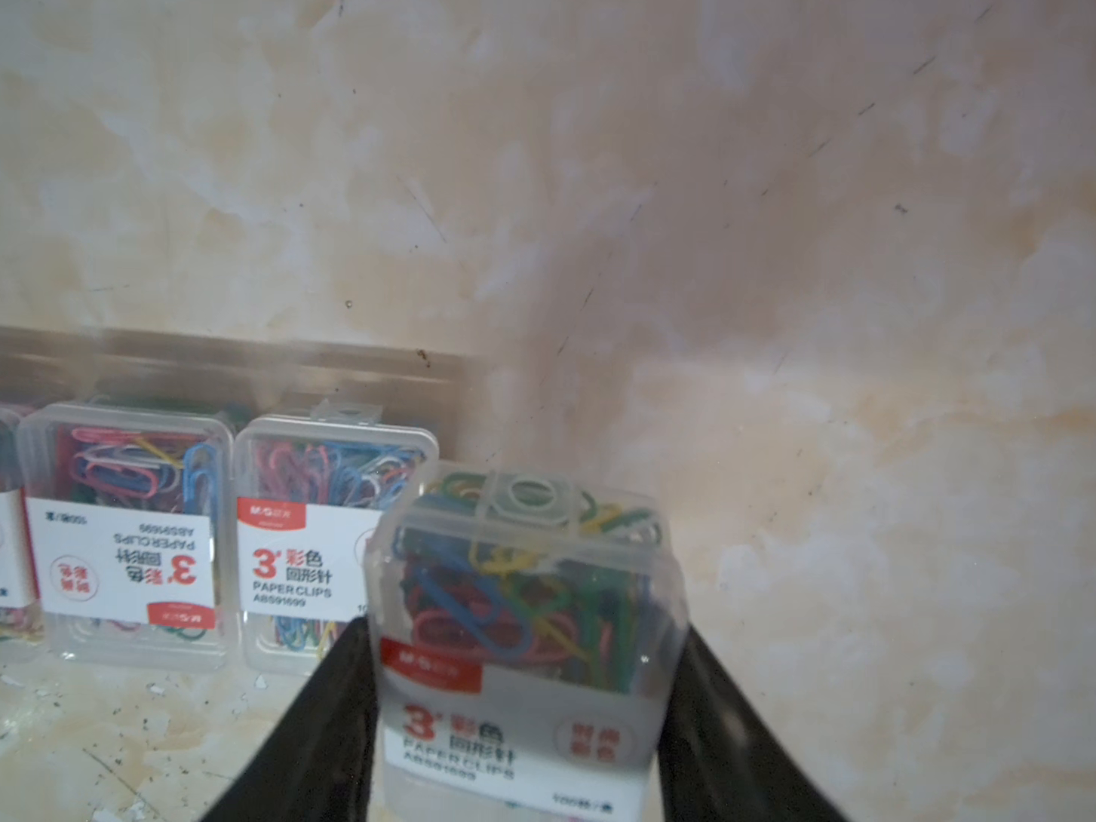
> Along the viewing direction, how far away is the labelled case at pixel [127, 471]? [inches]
Roughly 5.1 inches.
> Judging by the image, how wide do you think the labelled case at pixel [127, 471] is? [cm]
4.9 centimetres or so.
